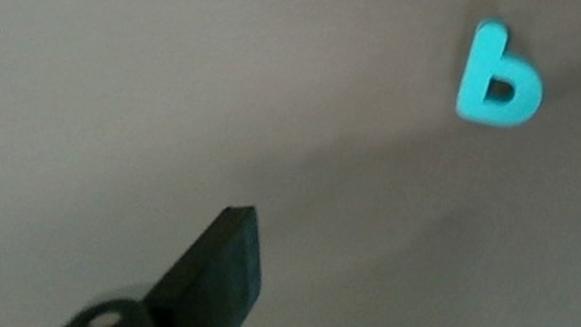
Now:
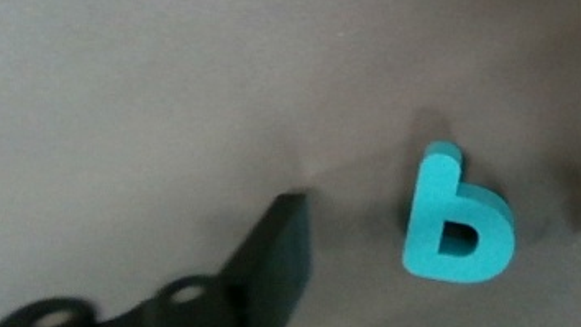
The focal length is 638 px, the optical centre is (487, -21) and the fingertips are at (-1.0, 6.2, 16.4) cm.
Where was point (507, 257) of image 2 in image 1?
[536, 106]
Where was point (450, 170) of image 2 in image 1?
[498, 39]
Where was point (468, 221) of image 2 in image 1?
[508, 78]
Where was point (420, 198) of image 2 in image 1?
[473, 60]
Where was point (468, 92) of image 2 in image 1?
out of view
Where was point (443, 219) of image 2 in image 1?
[490, 76]
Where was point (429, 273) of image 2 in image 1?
[475, 117]
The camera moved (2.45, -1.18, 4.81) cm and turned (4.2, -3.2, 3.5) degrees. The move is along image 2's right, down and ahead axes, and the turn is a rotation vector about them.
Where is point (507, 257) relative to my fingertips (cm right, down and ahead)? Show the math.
Match in image 1: (536, 106)
Lens distortion: small
With the camera's turn undone = (536, 106) rotated by (-4.2, 3.2, -3.5) degrees = (583, 152)
Disparity in y = 152 - 257 = -105 px
Pixels from centre = 152 - (-21) = 173 px
Depth = (focal length · move down - pixels from centre · move ahead) / disparity = (638 · (-1.18) - 173 · 4.81) / (-105) = (-752.84 - 832.13) / (-105) = -1584.97 / (-105) = 15.1 cm
Right of the camera = (x - centre x) · depth / focal length = (507 - 487) · 15.1 / 638 = 0.5 cm
Down from the camera = (y - centre y) · depth / focal length = (257 - (-21)) · 15.1 / 638 = 6.6 cm
Offset = (right, down, depth) - fingertips = (0.5, 6.6, 15.1) - (-1.0, 6.2, 16.4) = (1.5, 0.4, -1.3) cm
Would the fingertips close on that exact spot? yes
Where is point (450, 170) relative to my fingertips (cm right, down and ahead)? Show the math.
Match in image 1: (498, 39)
Lens distortion: small
With the camera's turn undone = (498, 39) rotated by (-4.2, 3.2, -3.5) degrees = (539, 85)
Disparity in x = 539 - 450 = 89 px
Pixels from centre = 539 - 487 = 52 px
Depth = (focal length · move right - pixels from centre · move ahead) / disparity = (638 · 2.45 - 52 · 4.81) / 89 = (1563.1 - 250.12) / 89 = 1312.98 / 89 = 14.8 cm
Right of the camera = (x - centre x) · depth / focal length = (450 - 487) · 14.8 / 638 = -0.9 cm
Down from the camera = (y - centre y) · depth / focal length = (170 - (-21)) · 14.8 / 638 = 4.4 cm
Offset = (right, down, depth) - fingertips = (-0.9, 4.4, 14.8) - (-1.0, 6.2, 16.4) = (0.1, -1.8, -1.6) cm
Would the fingertips close on that exact spot? no
